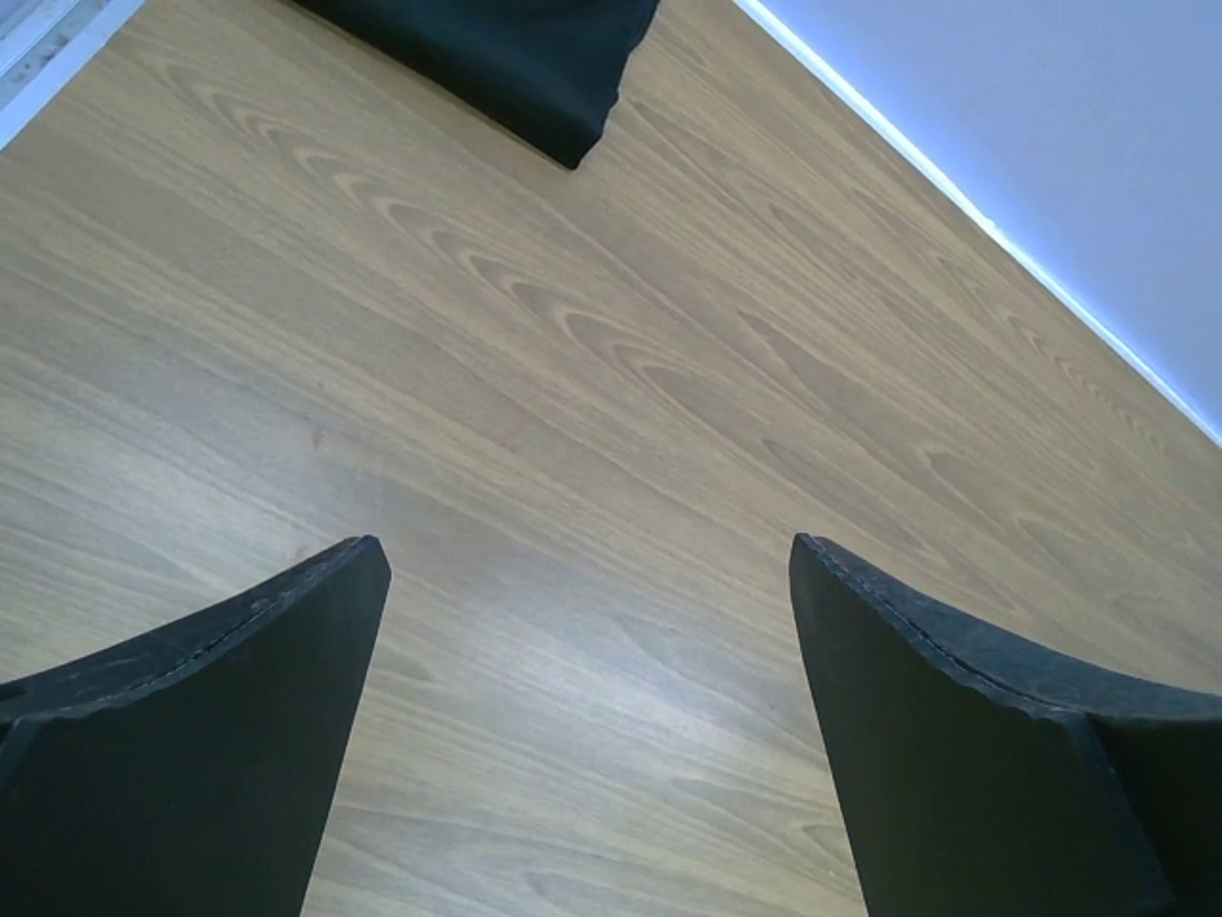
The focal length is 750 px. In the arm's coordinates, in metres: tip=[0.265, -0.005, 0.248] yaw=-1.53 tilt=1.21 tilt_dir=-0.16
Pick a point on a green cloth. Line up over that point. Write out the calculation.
Green cloth: pixel (537, 65)
Where the gripper would land: (371, 625)
Error right in the picture ~ 0.059 m
Error up in the picture ~ 0.309 m
Picture right, in the arm's axes = (cos(yaw), sin(yaw)) = (cos(-1.53), sin(-1.53)) = (0.041, -0.999)
Picture up, in the arm's axes = (-sin(yaw), cos(yaw)) = (0.999, 0.041)
Move = error right * picture right + error up * picture up = 0.059 * (0.041, -0.999) + 0.309 * (0.999, 0.041) = (0.311, -0.046) m
Target = tip + move = (0.265, -0.005) + (0.311, -0.046) = (0.576, -0.051) m
Length of the move = sqrt(0.311**2 + (-0.046)**2) = 0.314 m
Lined up to begin with (within 0.02 m)? 0.314 >= 0.02, so no
